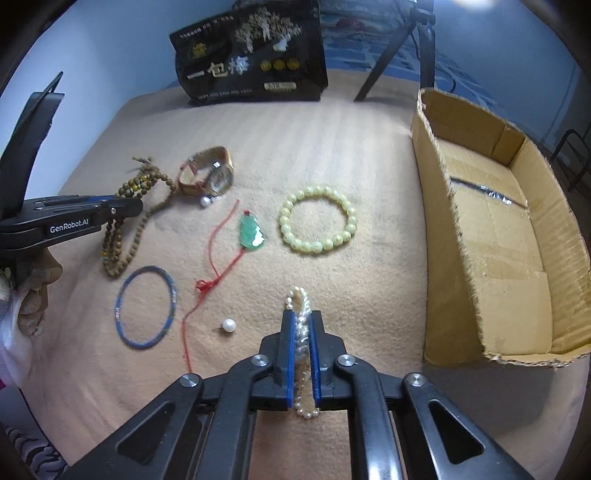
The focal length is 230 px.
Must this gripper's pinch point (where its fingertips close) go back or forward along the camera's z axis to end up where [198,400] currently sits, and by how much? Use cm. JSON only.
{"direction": "back", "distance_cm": 7.1}

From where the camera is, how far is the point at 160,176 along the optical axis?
0.622 ft

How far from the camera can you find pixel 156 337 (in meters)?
0.138

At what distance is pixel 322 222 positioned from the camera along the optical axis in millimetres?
172

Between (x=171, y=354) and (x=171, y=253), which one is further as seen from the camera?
(x=171, y=253)

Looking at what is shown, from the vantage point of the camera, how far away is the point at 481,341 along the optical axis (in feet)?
0.207

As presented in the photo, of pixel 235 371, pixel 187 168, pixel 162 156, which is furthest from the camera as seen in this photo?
pixel 162 156

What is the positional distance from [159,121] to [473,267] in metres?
0.483

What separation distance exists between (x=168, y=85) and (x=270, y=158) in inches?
25.54

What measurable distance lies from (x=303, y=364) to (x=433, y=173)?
0.150 metres

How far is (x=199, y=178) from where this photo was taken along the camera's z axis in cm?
21.1

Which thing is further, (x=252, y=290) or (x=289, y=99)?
(x=289, y=99)

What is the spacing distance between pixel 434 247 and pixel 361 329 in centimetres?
7.2

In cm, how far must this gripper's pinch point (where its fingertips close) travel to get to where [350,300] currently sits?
3.7

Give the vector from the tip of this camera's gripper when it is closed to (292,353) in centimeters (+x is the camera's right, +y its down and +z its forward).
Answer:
(-0.3, 0.2, -4.4)

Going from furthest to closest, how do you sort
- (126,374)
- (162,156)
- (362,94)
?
1. (362,94)
2. (162,156)
3. (126,374)

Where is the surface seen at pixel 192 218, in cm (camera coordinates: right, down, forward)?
(-9.4, -3.4, 18.6)

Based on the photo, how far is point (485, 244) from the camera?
144mm

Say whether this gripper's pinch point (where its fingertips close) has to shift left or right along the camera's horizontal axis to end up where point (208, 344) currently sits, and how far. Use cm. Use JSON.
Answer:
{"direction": "left", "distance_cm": 6.1}

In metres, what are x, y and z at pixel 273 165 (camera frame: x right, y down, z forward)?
(-0.023, -0.087, 0.205)

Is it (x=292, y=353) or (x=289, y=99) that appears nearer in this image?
(x=292, y=353)

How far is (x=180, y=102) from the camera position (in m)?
0.322

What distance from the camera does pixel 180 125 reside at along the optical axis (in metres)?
0.274

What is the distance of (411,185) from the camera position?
0.598ft

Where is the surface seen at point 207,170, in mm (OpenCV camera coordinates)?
(-95, -91, 214)

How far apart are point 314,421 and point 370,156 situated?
0.750 feet

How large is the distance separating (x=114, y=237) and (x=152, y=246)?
1.93 inches
